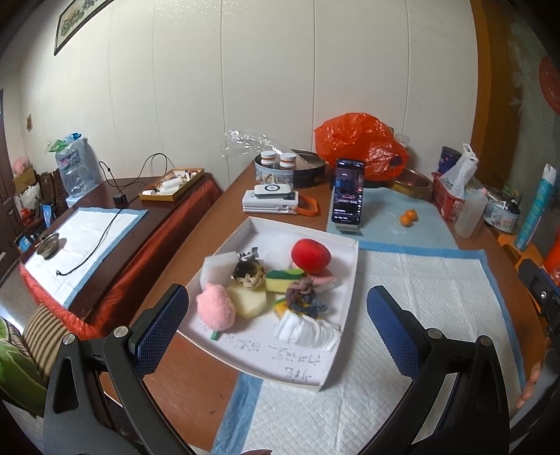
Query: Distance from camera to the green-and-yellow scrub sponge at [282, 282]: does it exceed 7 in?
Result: Yep
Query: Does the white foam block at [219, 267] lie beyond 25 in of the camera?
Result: Nope
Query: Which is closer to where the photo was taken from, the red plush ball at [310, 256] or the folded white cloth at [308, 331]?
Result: folded white cloth
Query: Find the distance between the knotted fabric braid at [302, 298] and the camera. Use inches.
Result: 12.2
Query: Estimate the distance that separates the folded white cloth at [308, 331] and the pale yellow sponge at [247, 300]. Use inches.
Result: 4.6
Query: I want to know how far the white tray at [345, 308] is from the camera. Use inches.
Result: 12.3
